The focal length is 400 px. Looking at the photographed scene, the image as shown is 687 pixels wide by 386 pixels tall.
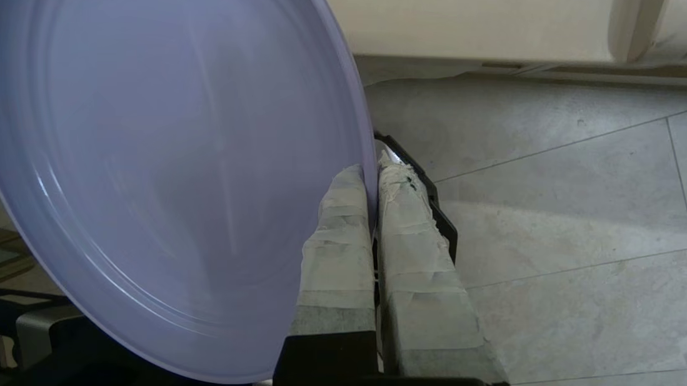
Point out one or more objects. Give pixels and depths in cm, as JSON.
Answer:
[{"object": "plate", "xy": [168, 176], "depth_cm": 18.6}]

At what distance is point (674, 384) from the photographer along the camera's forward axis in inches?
43.52

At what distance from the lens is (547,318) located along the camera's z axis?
3.822 ft

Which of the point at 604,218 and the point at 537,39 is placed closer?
the point at 537,39

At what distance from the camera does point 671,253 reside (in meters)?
1.023

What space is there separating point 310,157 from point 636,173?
3.676ft

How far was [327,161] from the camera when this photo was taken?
15.0 cm

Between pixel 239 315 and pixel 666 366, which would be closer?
pixel 239 315

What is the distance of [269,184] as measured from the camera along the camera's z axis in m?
0.168

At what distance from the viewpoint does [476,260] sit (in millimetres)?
1180

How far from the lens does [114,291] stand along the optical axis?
0.659 ft

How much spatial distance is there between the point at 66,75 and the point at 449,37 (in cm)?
18.4

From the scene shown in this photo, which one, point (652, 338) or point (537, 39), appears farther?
point (652, 338)

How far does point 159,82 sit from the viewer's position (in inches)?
6.67

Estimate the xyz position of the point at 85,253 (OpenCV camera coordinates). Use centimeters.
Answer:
(-13.2, 3.1, 20.4)

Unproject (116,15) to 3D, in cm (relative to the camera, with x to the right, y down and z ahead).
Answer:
(-9.1, -7.1, 16.2)

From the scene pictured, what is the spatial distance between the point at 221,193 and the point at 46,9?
10.5 cm

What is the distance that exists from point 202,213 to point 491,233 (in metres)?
1.078
